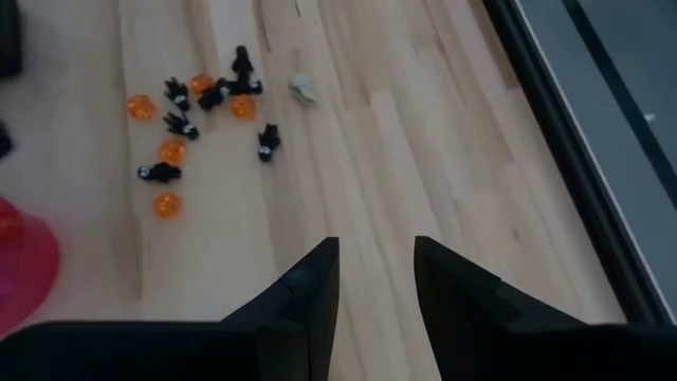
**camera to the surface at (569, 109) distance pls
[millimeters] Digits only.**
332

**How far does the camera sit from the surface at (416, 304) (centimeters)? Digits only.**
28.8

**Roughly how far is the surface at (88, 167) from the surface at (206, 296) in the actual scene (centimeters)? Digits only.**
16.4

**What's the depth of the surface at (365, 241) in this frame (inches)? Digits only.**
11.9

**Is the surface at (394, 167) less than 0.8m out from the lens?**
Yes

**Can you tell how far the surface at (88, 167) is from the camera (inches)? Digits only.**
12.3

